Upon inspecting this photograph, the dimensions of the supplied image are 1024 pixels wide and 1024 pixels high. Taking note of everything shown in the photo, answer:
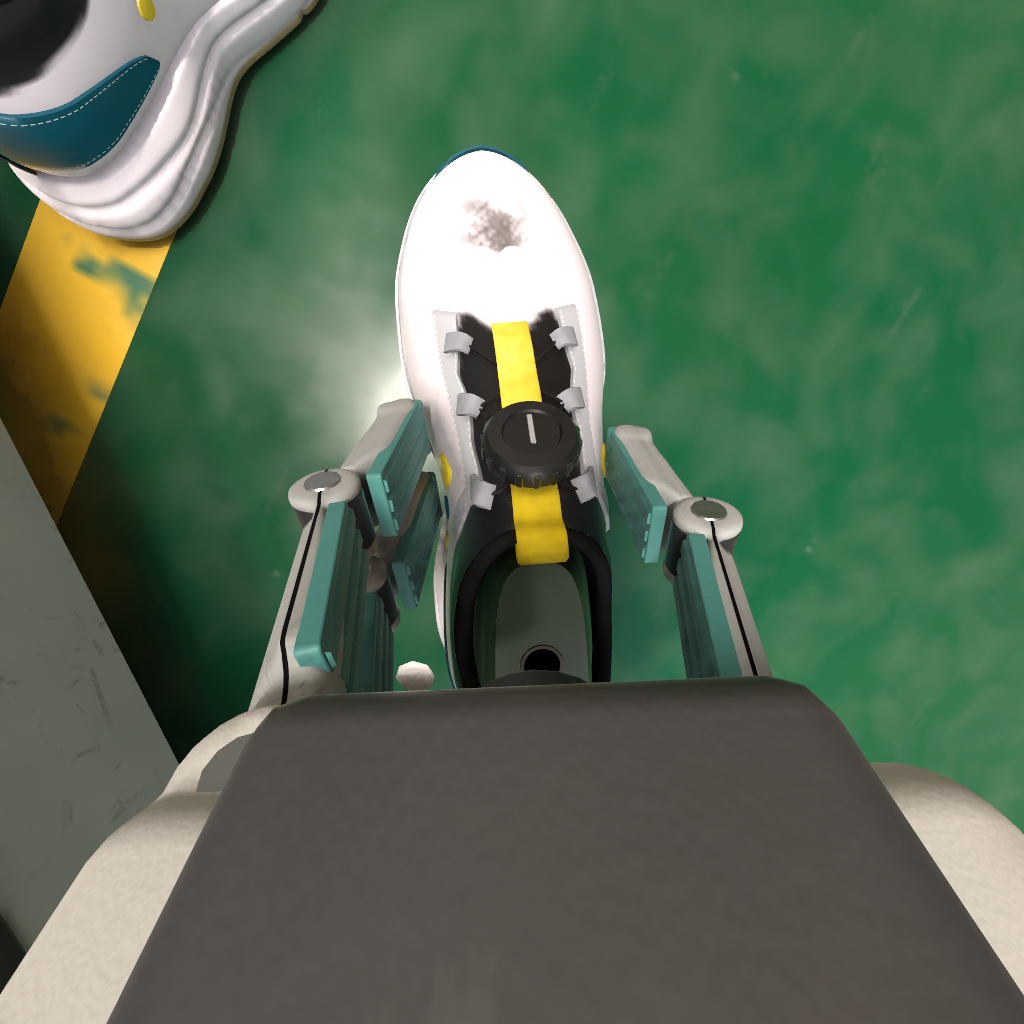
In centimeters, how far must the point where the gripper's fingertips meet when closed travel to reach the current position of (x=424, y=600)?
15.4

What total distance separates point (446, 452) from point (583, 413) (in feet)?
0.139

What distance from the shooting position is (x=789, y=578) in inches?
10.92

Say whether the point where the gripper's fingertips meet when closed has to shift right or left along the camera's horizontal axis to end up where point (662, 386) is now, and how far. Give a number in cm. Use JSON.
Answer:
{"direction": "right", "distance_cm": 8.6}

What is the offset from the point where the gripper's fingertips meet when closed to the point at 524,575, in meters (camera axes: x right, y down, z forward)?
(0.001, 0.025, -0.027)

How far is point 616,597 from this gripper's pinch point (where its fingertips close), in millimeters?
165

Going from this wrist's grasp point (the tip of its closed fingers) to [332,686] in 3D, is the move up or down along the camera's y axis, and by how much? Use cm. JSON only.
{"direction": "down", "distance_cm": 3.4}

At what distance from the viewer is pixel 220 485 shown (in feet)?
0.788

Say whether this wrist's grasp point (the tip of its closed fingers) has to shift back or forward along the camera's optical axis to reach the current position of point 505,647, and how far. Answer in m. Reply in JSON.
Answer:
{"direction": "back", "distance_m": 0.022}

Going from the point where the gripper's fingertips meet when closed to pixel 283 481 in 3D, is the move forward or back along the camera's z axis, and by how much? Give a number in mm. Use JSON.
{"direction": "forward", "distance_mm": 110}

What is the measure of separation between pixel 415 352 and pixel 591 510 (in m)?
0.084

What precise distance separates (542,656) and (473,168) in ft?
0.519

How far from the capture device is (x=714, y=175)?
0.232m

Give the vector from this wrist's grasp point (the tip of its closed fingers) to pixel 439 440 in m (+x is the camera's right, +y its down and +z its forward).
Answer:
(-0.026, -0.013, 0.003)

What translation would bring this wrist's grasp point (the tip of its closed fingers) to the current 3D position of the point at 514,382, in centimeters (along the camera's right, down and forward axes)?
(-0.2, -2.7, -1.3)

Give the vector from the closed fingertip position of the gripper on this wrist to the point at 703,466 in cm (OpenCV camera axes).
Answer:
(11.4, -1.8, 12.7)

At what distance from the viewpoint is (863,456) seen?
0.874ft

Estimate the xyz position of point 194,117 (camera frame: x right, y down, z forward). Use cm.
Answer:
(-14.2, -17.7, 19.1)

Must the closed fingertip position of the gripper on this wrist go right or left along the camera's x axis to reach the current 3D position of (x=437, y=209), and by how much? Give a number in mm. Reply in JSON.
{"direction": "left", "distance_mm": 28}

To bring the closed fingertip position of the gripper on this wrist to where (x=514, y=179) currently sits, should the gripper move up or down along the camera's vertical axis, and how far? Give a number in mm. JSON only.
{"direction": "up", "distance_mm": 101}
